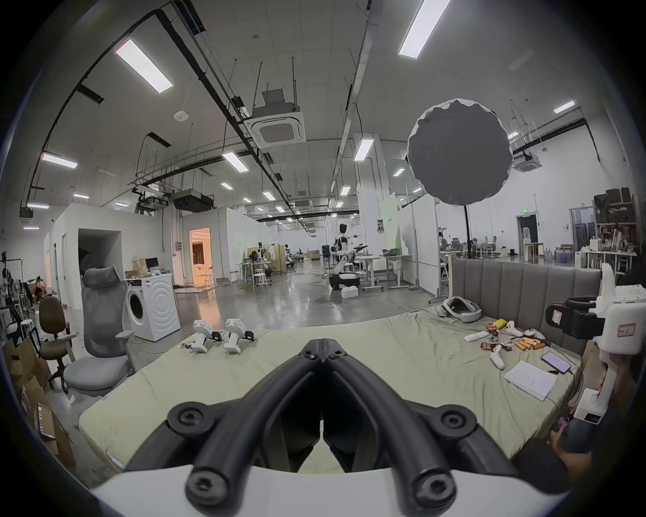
Range to pixel <386, 185>?
[A] 28.3 meters
[B] 13.1 meters
[C] 61.5 meters
[D] 6.0 meters

D

For pixel <296, 128> and pixel <468, 139>, whose distance to the camera is larger?
[A] pixel <296, 128>
[B] pixel <468, 139>

A

Compare pixel <317, 176> with pixel <212, 254>: which one is closer to the camera?
[A] pixel <317, 176>
[B] pixel <212, 254>

B

Is the distance from the camera to pixel <318, 129> smaller than the distance from the camera to pixel <176, 357>?
[A] Yes
[B] No

B

